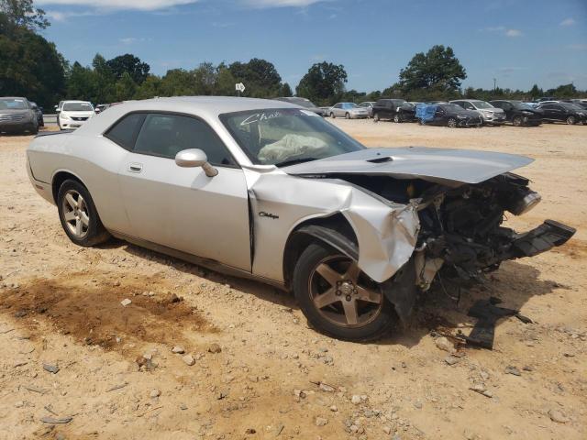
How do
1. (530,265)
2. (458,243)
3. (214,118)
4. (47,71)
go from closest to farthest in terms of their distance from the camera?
(458,243) < (214,118) < (530,265) < (47,71)

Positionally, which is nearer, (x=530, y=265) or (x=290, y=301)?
(x=290, y=301)

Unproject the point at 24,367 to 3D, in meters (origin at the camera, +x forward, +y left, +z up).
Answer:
(3.15, 1.74, -0.95)

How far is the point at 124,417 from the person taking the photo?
2.67m

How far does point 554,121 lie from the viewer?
2962 centimetres

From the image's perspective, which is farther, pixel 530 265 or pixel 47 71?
pixel 47 71

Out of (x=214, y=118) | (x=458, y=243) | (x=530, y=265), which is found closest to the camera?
(x=458, y=243)

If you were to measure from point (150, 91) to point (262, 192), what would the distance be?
59.7 m

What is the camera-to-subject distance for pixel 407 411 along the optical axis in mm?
2729

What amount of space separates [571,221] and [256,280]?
4703 mm

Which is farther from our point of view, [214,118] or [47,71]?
[47,71]

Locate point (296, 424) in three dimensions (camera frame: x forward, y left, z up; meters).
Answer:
(2.61, -0.02, -1.10)

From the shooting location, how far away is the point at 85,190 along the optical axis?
4.97 m

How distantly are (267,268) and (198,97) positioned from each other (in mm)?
2057

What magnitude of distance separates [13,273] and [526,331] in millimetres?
4538

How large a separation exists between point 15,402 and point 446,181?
2.88m

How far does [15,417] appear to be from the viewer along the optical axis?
266cm

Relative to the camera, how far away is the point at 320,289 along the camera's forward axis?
3.44 m

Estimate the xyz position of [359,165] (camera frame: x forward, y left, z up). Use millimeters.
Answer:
(3482, -468, 389)

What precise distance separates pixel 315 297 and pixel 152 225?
5.81 feet

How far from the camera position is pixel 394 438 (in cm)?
252

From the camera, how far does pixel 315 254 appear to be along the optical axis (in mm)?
3314

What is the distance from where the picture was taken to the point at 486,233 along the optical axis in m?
3.86
